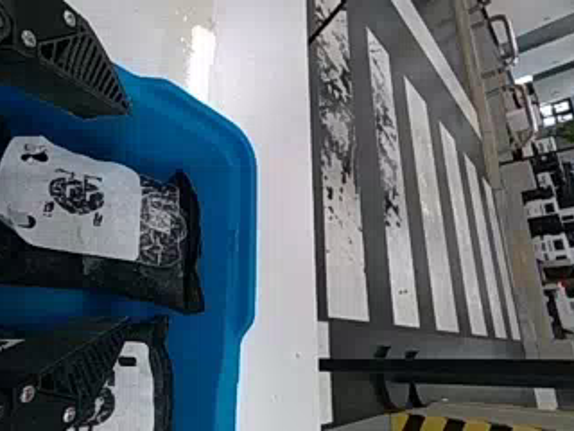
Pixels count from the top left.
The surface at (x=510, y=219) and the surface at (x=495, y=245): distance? 105.4 centimetres
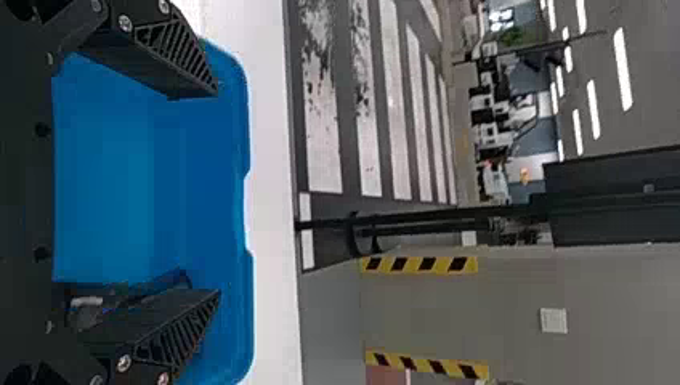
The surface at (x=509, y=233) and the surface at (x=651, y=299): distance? 511.5 centimetres
